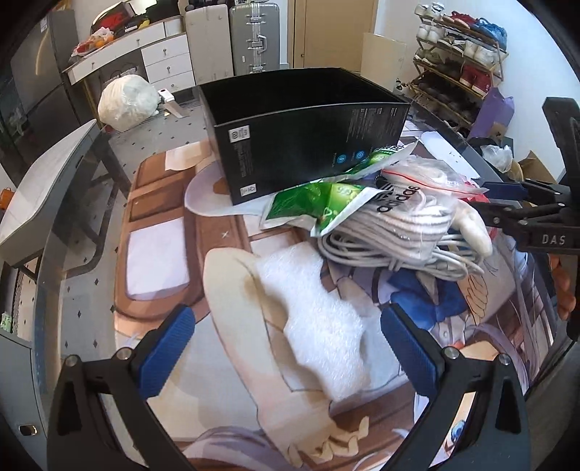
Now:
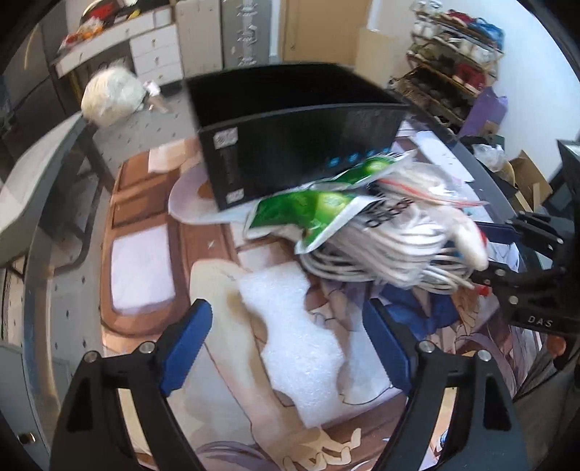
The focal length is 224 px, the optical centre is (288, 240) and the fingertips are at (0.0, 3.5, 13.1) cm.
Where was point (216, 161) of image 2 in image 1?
[230, 158]
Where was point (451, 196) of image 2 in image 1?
[453, 185]
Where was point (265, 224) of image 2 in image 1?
[281, 214]
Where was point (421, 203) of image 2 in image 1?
[426, 190]
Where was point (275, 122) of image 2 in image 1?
[286, 119]
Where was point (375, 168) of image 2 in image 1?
[378, 159]
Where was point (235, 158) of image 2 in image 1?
[248, 152]
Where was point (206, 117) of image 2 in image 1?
[220, 117]
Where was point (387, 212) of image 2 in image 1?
[396, 198]
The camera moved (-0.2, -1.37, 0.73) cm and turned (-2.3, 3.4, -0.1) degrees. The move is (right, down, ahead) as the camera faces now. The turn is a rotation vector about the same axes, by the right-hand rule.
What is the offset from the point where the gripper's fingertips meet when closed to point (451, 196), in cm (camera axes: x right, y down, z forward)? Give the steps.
Same point in image 1: (453, 185)
Lens distortion: too large to triangulate
Depth ≈ 12.2 cm
Right of the camera ≈ 11.3 cm
Down from the camera ≈ -3.1 cm
Offset = (right, down, depth) - fingertips = (11.3, -3.1, 12.2) - (0.0, 3.5, 13.1) = (11.3, -6.6, -0.9) cm
If I closed now, would that point be between the fingertips? no
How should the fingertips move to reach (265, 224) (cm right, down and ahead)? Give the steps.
Same point in image 1: (281, 214)
Lens distortion: small
With the camera's turn undone = (281, 214) rotated by (2.3, -3.4, 0.1) degrees = (268, 205)
Parallax in y = 205 - 224 = -19 px
Pixels from centre = 205 - 240 = -35 px
Depth = (focal length * move down - pixels from centre * move ahead) / parallax = (224 * (-1.37) - (-35) * 0.73) / (-19) = (-306.88 - (-25.55)) / (-19) = -281.33 / (-19) = 14.8 cm
Right of the camera = (x - centre x) * depth / focal length = (265 - 288) * 14.8 / 224 = -1.5 cm
Down from the camera = (y - centre y) * depth / focal length = (224 - 240) * 14.8 / 224 = -1.1 cm
Offset = (right, down, depth) - fingertips = (-1.5, -1.1, 14.8) - (0.0, 3.5, 13.1) = (-1.5, -4.6, 1.7) cm
If I closed now, would that point be between the fingertips? no
